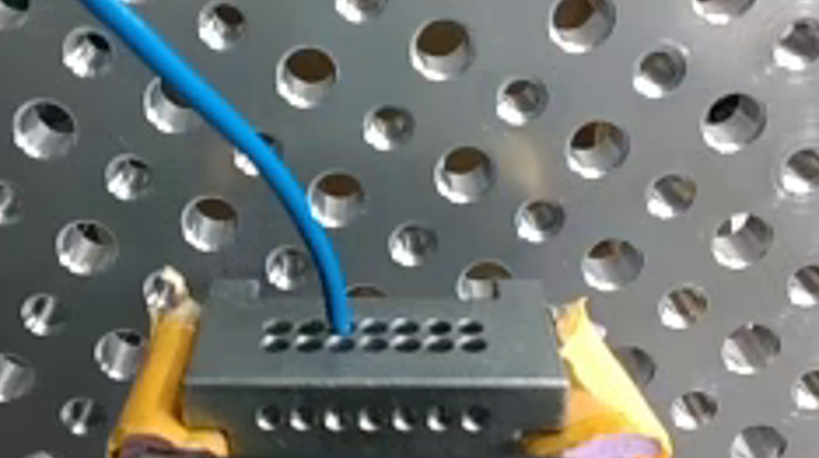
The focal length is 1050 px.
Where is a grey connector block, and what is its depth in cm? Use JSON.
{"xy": [442, 382], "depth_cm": 10.7}
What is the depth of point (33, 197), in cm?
16.1
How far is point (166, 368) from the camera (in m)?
0.119
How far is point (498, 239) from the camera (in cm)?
16.5
